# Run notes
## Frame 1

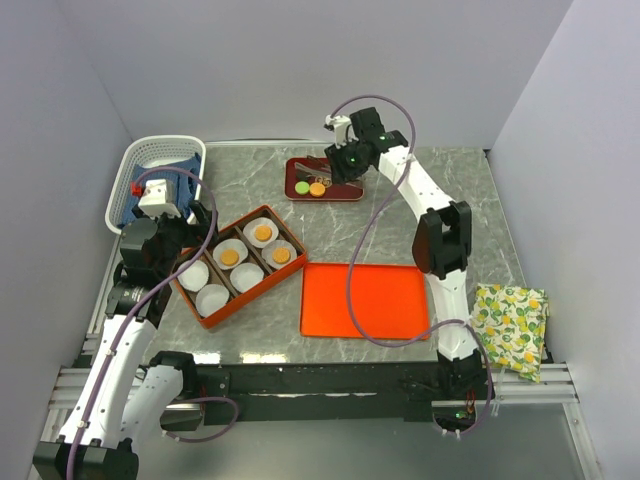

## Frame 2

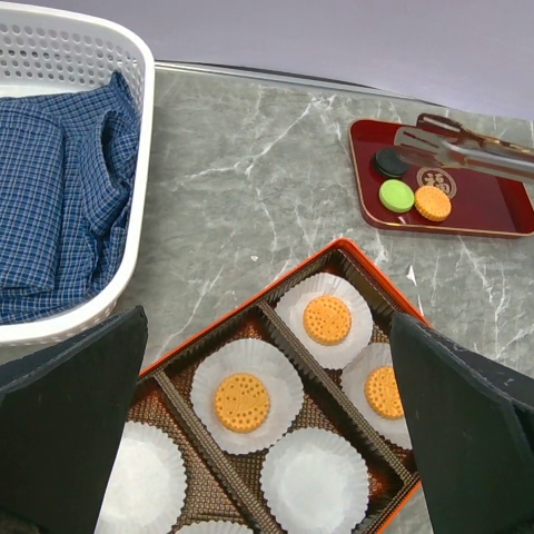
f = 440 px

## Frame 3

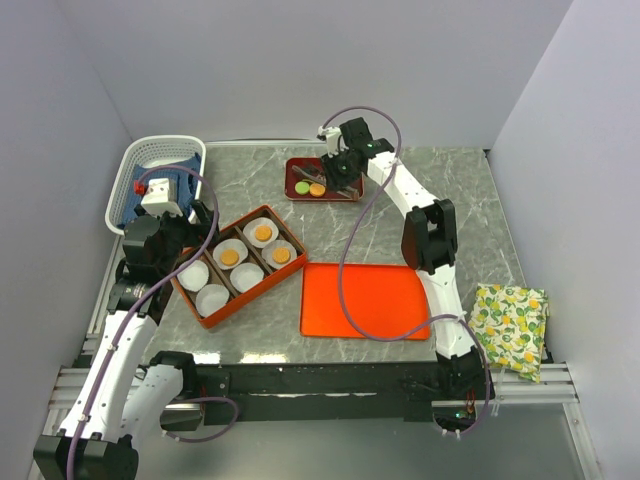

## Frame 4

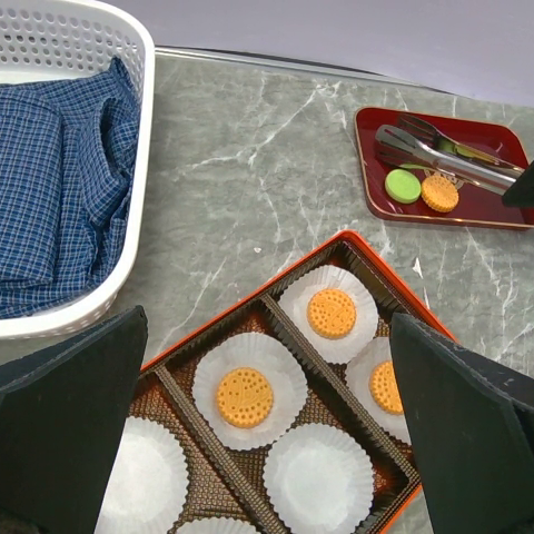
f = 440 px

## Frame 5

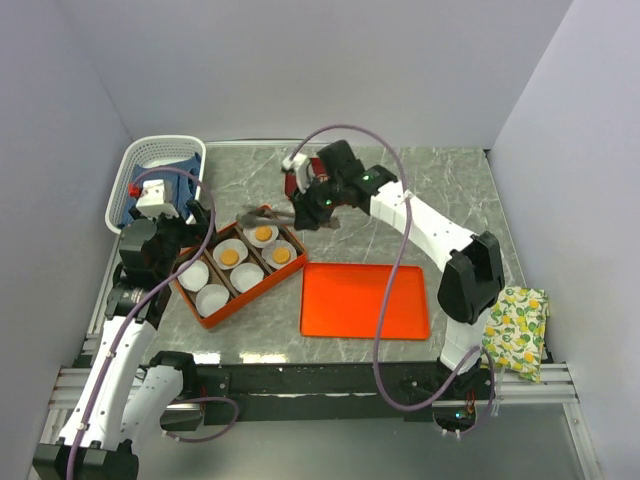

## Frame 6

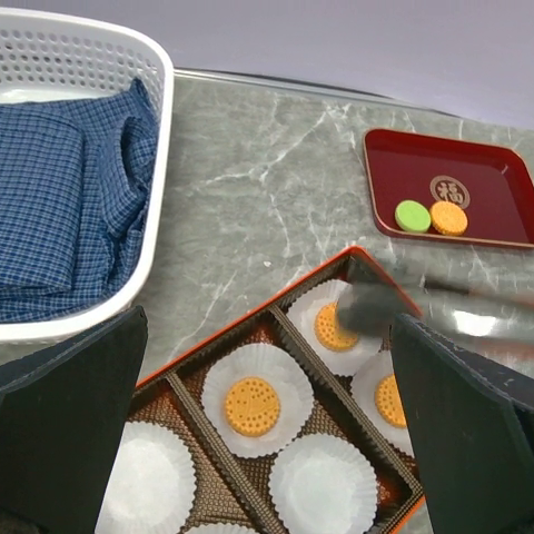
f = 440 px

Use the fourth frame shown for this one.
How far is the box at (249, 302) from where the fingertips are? Around 8.7 in
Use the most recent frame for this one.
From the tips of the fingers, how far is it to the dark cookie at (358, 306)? Around 5.3 in
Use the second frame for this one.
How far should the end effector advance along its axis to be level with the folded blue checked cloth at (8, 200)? Around 7.9 in
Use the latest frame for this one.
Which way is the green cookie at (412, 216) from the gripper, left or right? Right
